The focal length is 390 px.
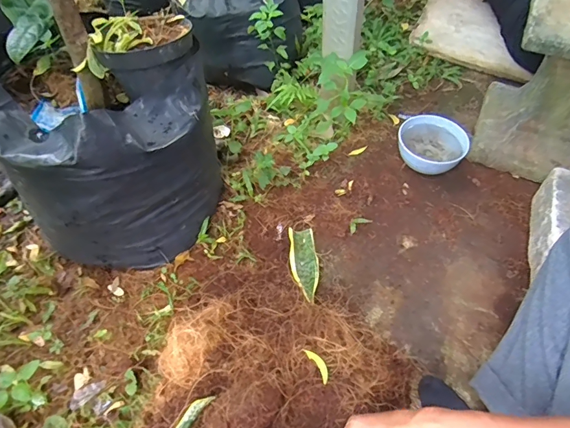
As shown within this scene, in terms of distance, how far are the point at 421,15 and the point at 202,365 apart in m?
1.29

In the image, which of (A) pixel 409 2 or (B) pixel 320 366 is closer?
(B) pixel 320 366

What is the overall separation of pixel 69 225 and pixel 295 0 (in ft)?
2.56

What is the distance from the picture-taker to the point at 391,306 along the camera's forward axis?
672 millimetres

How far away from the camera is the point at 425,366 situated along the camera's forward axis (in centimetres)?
60.3

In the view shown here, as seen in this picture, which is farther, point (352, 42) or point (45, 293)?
point (352, 42)

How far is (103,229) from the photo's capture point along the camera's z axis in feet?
2.05

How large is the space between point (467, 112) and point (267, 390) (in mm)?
869

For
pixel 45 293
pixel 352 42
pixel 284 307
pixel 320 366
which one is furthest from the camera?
pixel 352 42

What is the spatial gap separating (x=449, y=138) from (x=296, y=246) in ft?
1.42

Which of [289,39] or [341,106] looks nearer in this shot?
[341,106]

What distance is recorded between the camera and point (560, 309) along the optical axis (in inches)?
17.62

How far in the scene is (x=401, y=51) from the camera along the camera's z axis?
46.27 inches

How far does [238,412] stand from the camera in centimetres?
46.5

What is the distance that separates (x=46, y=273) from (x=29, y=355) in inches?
5.85

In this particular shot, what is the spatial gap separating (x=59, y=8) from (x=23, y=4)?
0.173 ft

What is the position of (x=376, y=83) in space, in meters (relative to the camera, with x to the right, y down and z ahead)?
(0.256, -0.361, 1.060)

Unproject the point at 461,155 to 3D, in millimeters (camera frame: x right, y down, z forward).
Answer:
(378, -125, 806)

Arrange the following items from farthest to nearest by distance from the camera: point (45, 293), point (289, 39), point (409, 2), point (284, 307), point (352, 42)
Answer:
point (409, 2), point (289, 39), point (352, 42), point (45, 293), point (284, 307)

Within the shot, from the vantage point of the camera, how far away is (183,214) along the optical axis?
27.22 inches

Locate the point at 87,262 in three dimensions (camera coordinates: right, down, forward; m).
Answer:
(-0.355, 0.088, 0.711)

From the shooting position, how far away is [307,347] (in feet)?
1.76

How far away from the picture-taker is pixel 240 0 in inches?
35.94
